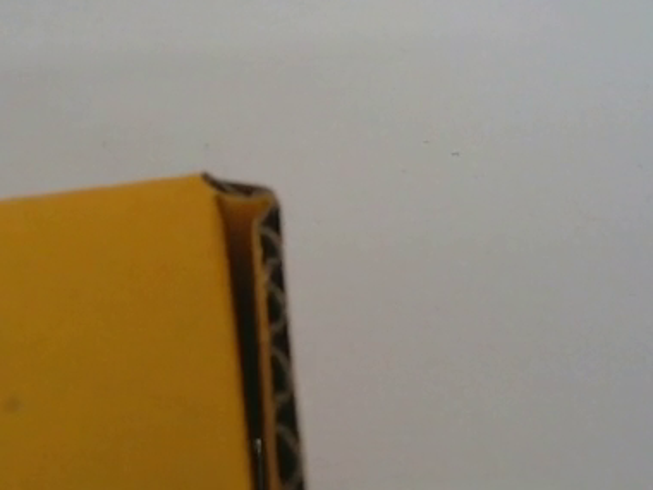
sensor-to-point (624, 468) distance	18.2 cm
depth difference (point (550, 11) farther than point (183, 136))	4.0 cm
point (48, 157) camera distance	18.6 cm
